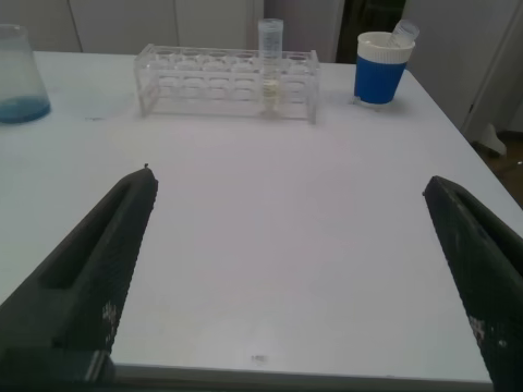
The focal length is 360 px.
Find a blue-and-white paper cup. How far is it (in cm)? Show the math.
Location: (380, 61)
Endpoints: (362, 100), (390, 32)
Span in the image = sqrt((390 - 362)**2 + (100 - 32)**2) = 74 px
True span ~ 10.1 cm
Distance from the camera = focal length * true span / span in the image = 360 * 10.1 / 74 = 49.1 cm
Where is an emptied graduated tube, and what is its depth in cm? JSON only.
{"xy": [269, 25], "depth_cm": 42.5}
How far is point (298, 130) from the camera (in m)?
0.468
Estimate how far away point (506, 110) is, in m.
1.705
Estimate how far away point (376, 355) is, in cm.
23.5
